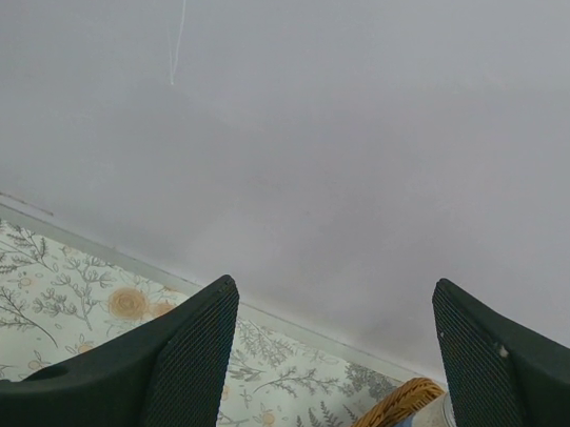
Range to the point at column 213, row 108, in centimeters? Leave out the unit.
41.2
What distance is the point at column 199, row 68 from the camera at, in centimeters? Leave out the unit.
39.0
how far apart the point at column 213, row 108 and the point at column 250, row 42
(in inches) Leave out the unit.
2.8
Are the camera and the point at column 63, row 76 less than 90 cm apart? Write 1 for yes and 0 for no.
1
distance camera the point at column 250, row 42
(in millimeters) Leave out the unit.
366
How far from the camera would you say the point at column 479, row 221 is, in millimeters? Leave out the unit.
434
